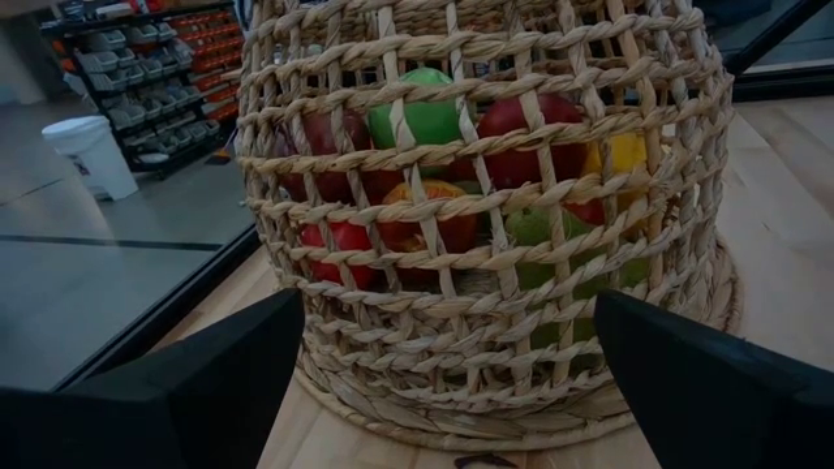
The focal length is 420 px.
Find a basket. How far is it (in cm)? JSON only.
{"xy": [450, 275], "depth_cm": 18.6}
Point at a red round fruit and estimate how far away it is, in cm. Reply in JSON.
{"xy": [352, 240], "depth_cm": 20.5}
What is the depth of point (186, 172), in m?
4.108
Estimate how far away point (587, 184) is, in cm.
17.5
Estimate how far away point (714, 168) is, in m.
0.212
